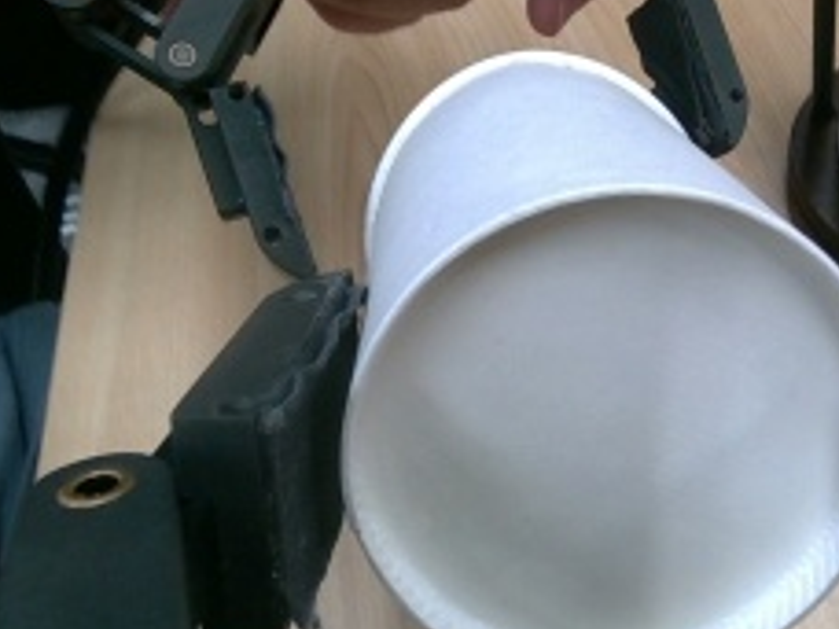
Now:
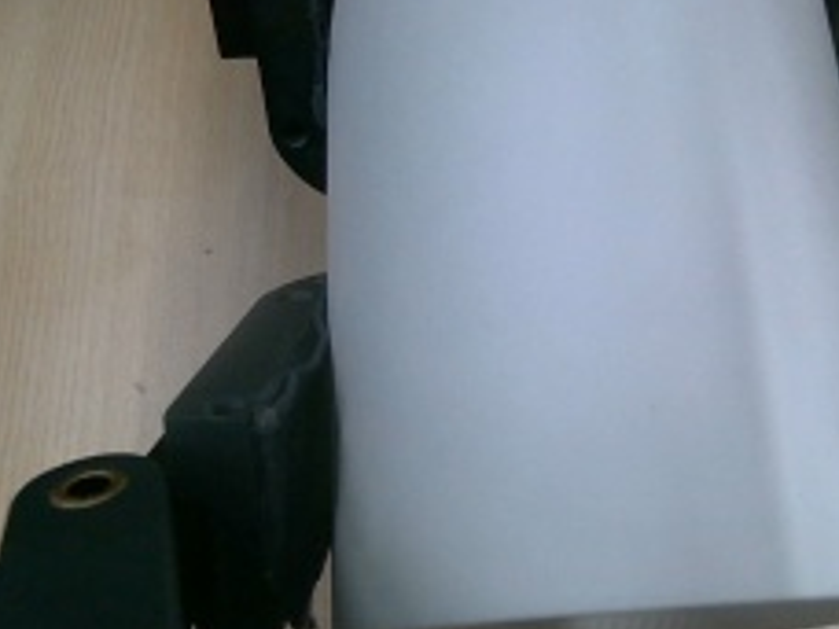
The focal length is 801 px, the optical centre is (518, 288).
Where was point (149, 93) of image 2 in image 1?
[203, 327]
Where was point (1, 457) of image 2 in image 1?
hidden
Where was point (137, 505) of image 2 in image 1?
on the gripper
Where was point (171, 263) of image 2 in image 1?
hidden
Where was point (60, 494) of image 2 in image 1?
on the gripper
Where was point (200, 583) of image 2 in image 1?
on the gripper
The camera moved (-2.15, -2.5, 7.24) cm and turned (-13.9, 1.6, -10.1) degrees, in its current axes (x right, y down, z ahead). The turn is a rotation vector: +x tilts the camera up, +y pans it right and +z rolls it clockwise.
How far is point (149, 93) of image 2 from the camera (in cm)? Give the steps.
In image 1: (203, 327)
Lens distortion: small
Corrected for the turn = (203, 327) rotated by (13.9, -1.6, 10.1) degrees = (184, 70)
Parallax in x = 184 - 149 = 35 px
Pixels from centre = 184 - 518 = -334 px
Depth = (focal length * move right - pixels from centre * move ahead) / parallax = (801 * (-2.15) - (-334) * 7.24) / 35 = (-1722.15 - (-2418.16)) / 35 = 696.01 / 35 = 19.9 cm
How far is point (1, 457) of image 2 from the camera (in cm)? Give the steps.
In image 1: hidden, so can't triangulate
Estimated depth ~ 16.9 cm
